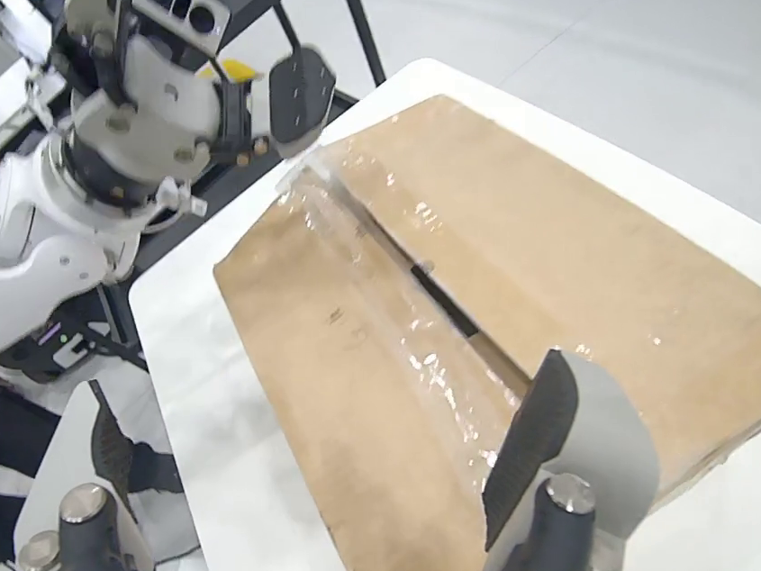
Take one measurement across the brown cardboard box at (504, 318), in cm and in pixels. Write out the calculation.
True span: about 24.3 cm
Edges: (286, 437), (670, 229)
Apparent span = sqrt((670 - 286)^2 + (437 - 229)^2) = 437 px
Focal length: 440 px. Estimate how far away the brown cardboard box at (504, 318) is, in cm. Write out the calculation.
Distance from the camera = focal length * true span / apparent span = 440 * 24.3 / 437 = 24.5 cm
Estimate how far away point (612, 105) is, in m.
1.15
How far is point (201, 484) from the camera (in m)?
0.46
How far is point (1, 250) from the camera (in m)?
0.32
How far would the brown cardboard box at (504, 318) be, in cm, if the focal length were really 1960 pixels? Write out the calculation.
Distance from the camera = focal length * true span / apparent span = 1960 * 24.3 / 437 = 109.0 cm
